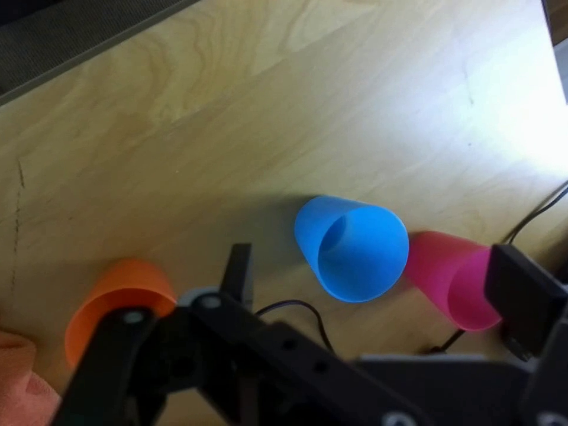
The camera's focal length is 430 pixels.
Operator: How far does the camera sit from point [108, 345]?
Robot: 9.7 cm
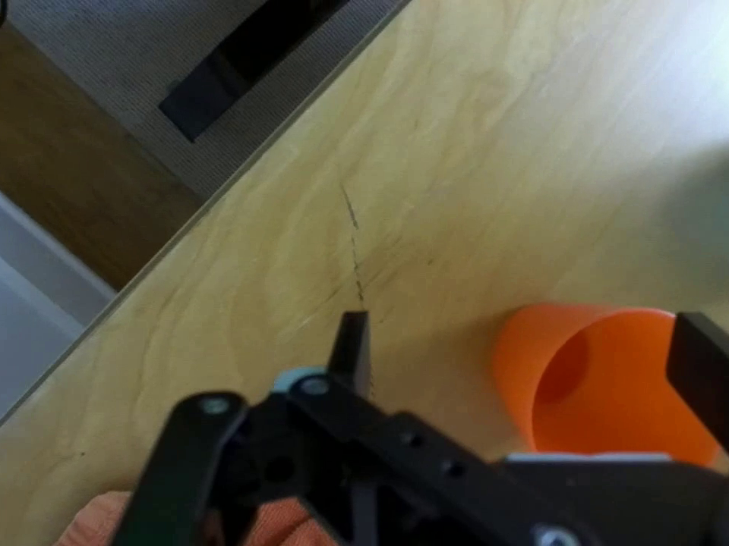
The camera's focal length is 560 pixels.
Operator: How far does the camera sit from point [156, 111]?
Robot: 99.1 cm
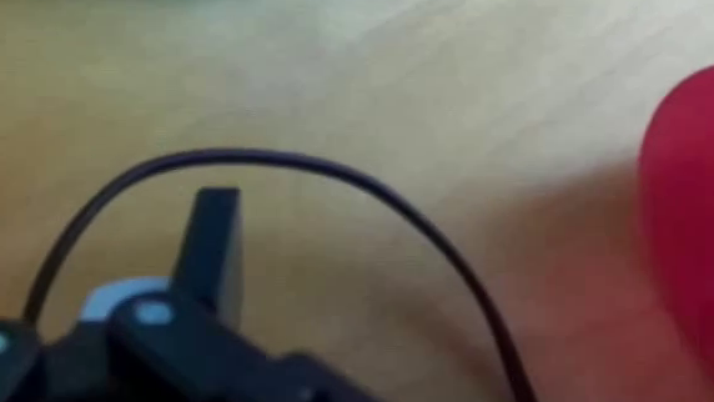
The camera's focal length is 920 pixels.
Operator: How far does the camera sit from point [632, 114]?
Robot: 23.3 cm
